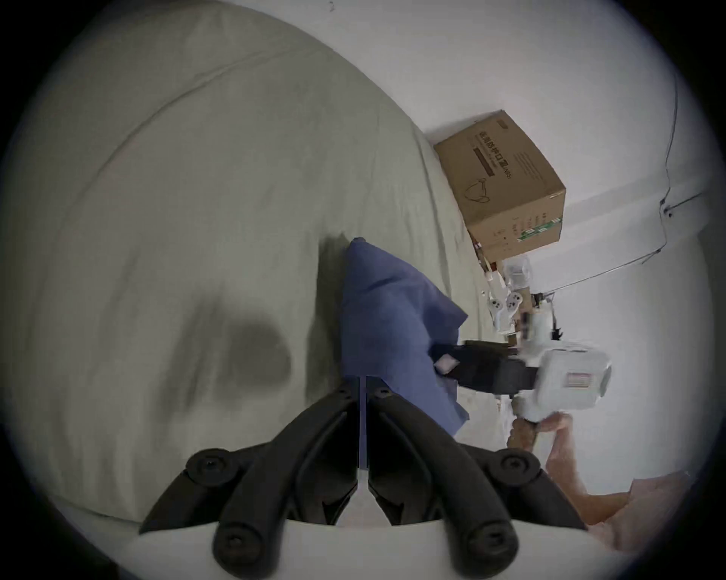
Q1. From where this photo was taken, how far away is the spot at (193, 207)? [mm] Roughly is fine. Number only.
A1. 104

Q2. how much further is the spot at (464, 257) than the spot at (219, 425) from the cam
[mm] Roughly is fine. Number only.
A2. 517

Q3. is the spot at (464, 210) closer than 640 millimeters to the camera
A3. No

